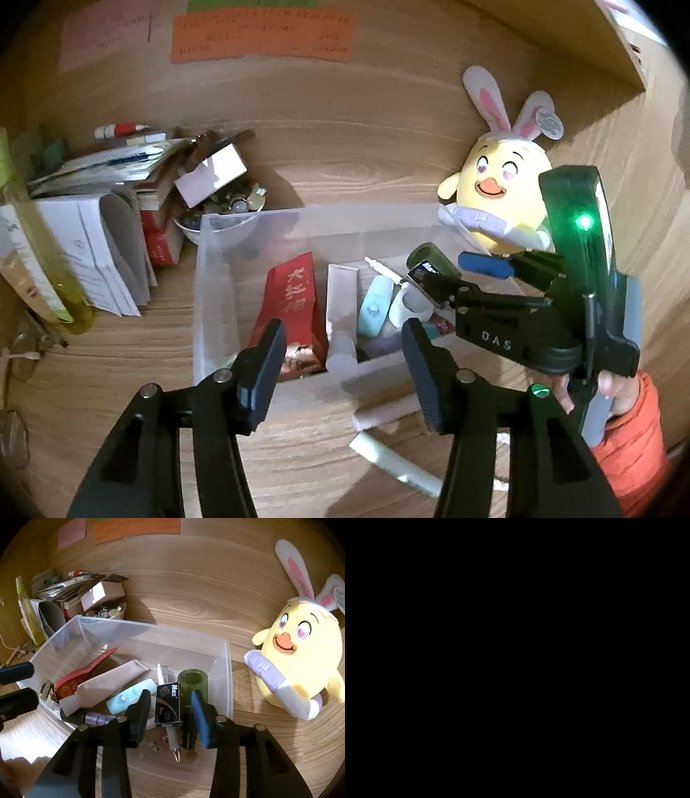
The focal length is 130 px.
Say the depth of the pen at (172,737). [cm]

12.8

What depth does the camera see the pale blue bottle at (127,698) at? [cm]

16.0

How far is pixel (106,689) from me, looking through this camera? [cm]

15.9

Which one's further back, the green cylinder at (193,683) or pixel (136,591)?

pixel (136,591)

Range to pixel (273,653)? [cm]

14.4

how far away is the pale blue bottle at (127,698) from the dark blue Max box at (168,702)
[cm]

5.8

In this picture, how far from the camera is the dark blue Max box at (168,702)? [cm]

13.5

